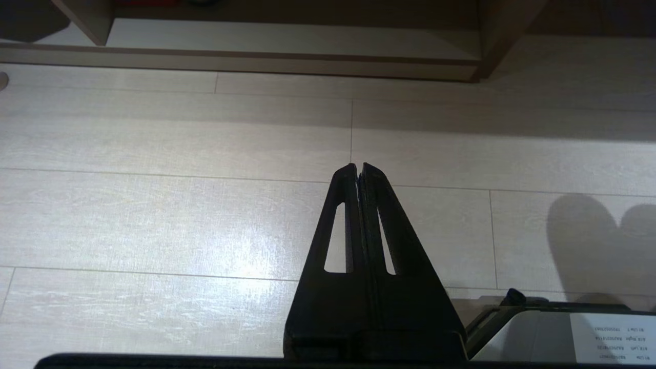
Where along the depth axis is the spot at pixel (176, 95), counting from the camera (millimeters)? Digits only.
730
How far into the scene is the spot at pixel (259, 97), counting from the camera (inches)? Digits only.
28.7
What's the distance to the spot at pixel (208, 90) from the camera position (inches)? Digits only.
28.9
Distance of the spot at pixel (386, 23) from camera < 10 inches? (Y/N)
N
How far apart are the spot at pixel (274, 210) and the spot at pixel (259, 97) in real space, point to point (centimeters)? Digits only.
25.5
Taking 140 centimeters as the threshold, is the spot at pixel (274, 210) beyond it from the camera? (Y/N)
N
